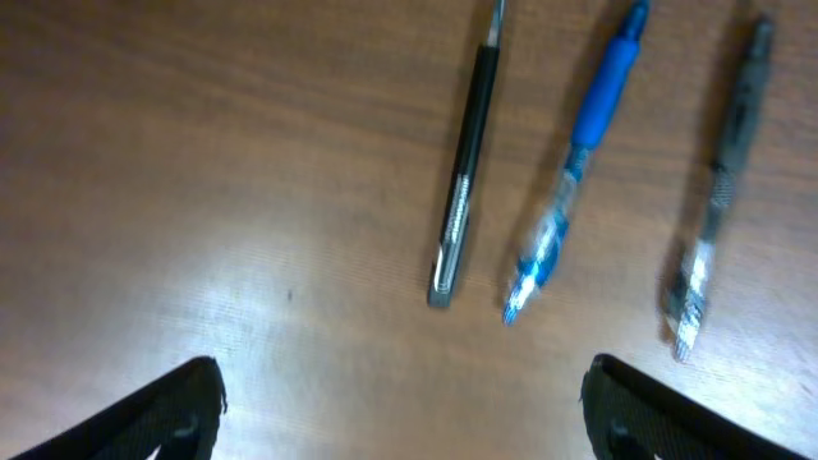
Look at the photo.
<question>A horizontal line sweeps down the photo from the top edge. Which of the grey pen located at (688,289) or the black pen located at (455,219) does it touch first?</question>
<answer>the black pen</answer>
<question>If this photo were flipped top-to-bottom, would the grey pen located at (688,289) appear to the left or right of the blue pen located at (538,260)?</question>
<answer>right</answer>
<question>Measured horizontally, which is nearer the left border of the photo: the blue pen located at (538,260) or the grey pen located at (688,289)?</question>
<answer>the blue pen</answer>
